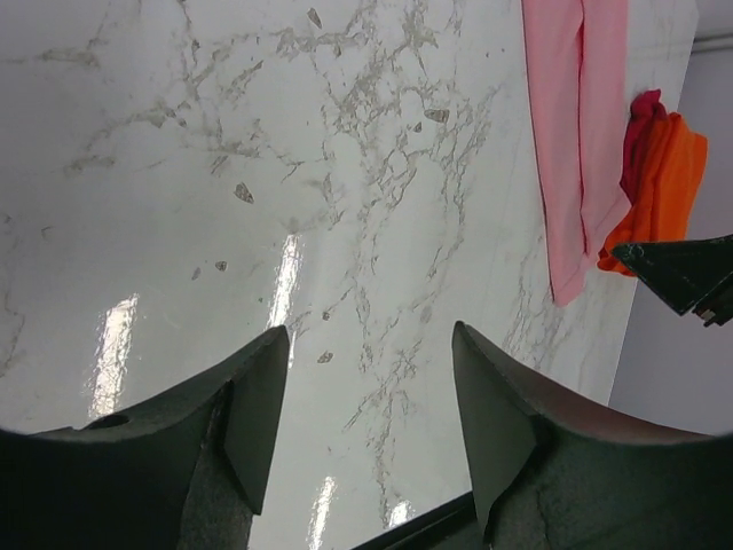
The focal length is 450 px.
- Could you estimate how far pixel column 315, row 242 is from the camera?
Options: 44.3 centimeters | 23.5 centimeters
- 23.5 centimeters
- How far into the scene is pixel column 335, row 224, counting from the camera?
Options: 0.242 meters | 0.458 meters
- 0.242 meters
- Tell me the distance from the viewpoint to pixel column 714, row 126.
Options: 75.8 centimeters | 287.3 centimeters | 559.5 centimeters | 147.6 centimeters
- 75.8 centimeters
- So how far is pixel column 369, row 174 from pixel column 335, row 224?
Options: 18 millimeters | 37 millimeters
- 37 millimeters
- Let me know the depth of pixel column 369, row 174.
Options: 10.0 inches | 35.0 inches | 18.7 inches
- 10.0 inches
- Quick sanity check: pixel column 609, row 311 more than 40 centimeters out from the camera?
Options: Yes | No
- Yes
